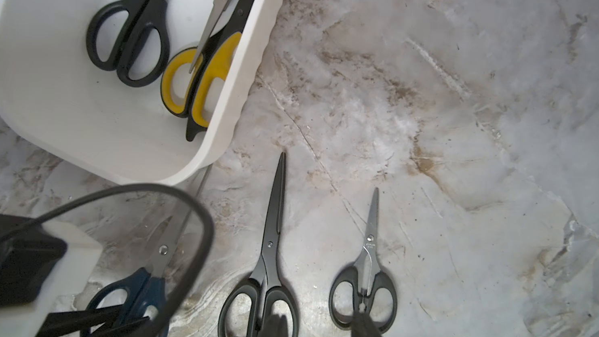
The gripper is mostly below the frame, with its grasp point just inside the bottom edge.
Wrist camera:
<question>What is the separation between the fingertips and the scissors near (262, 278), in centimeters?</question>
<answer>16.1 cm</answer>
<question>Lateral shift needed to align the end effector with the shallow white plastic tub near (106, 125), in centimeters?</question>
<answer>left: 19.7 cm</answer>
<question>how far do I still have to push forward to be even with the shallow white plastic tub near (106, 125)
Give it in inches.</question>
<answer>6.9 in</answer>
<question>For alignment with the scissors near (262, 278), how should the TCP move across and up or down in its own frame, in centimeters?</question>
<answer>left: 5.3 cm, down: 9.9 cm</answer>
